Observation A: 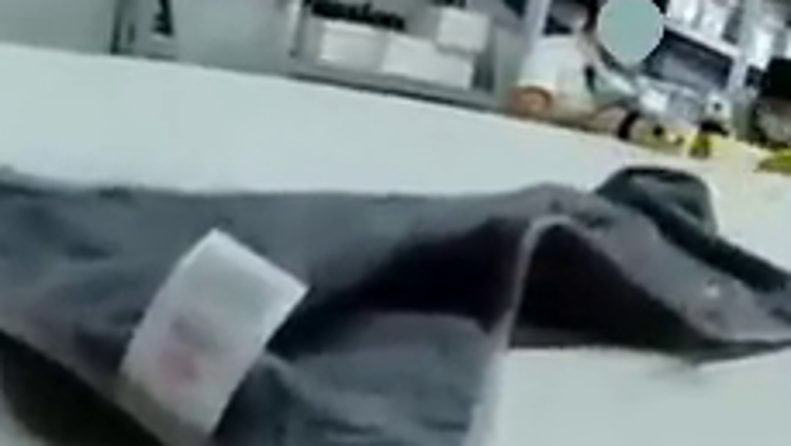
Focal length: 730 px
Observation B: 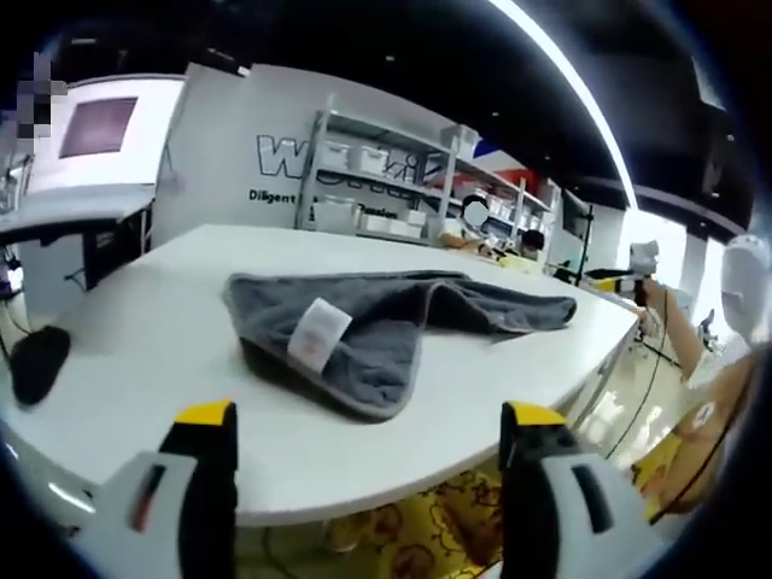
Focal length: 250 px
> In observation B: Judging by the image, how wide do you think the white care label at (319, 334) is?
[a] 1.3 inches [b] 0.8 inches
[a]
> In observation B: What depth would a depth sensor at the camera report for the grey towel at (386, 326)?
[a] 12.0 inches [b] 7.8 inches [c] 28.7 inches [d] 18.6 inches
[a]
